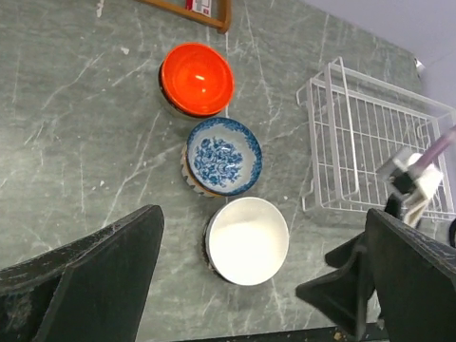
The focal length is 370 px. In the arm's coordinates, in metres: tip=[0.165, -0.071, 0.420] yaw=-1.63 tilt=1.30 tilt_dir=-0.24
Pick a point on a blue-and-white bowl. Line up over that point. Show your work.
Blue-and-white bowl: at (221, 161)
Going straight down, the gripper lands at: (94, 283)
Offset right in the picture ≈ 0.152 m
Offset up in the picture ≈ 0.191 m
Picture right, in the arm's axes = (cos(yaw), sin(yaw)) = (cos(-1.63), sin(-1.63)) = (-0.059, -0.998)
Picture up, in the arm's axes = (-sin(yaw), cos(yaw)) = (0.998, -0.059)
Move = offset right × picture right + offset up × picture up = 0.152 × (-0.059, -0.998) + 0.191 × (0.998, -0.059) = (0.182, -0.163) m
Goal = tip + move = (0.165, -0.071) + (0.182, -0.163) = (0.347, -0.234) m
Length of the move = √(0.182² + (-0.163)²) = 0.244 m
Lined up already (within 0.02 m)? 0.244 ≥ 0.02, so no
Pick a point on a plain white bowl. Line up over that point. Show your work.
Plain white bowl: at (246, 233)
Going straight down, the gripper lands at: (94, 283)
Offset right in the picture ≈ 0.191 m
Offset up in the picture ≈ 0.079 m
Picture right, in the arm's axes = (cos(yaw), sin(yaw)) = (cos(-1.63), sin(-1.63)) = (-0.059, -0.998)
Picture up, in the arm's axes = (-sin(yaw), cos(yaw)) = (0.998, -0.059)
Move = offset right × picture right + offset up × picture up = 0.191 × (-0.059, -0.998) + 0.079 × (0.998, -0.059) = (0.068, -0.195) m
Goal = tip + move = (0.165, -0.071) + (0.068, -0.195) = (0.233, -0.266) m
Length of the move = √(0.068² + (-0.195)²) = 0.207 m
Lined up already (within 0.02 m)? 0.207 ≥ 0.02, so no
